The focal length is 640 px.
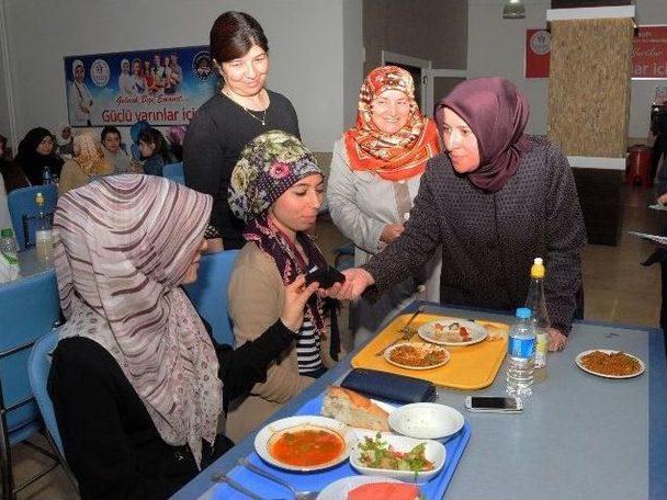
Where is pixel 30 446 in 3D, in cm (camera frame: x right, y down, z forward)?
(-127, 82, 268)

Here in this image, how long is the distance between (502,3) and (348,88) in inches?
236

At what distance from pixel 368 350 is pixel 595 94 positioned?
531cm

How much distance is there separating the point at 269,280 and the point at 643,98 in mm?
11356

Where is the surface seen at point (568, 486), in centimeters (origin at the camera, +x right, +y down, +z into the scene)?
(41, 42, 113)

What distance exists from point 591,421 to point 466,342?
0.43 metres

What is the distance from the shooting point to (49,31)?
8222 mm

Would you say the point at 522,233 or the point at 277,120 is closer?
the point at 522,233

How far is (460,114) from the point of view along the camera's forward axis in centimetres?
178

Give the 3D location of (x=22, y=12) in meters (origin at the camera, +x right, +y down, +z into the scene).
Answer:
(-4.05, -3.09, 8.32)

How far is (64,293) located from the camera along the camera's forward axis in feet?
4.78

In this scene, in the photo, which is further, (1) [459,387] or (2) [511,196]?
(2) [511,196]

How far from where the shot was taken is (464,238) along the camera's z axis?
1.94m

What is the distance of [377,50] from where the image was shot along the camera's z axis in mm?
7482

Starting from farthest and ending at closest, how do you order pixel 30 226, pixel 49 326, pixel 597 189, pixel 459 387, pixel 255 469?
pixel 597 189 → pixel 30 226 → pixel 49 326 → pixel 459 387 → pixel 255 469

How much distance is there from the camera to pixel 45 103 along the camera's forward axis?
8.52m

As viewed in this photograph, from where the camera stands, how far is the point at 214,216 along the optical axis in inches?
101

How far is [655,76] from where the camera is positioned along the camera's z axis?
11.2 metres

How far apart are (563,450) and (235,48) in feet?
6.02

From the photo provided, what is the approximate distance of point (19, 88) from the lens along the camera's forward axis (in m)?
8.61

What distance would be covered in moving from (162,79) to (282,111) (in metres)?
5.39

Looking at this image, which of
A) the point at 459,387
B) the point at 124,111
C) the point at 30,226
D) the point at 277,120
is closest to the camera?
the point at 459,387
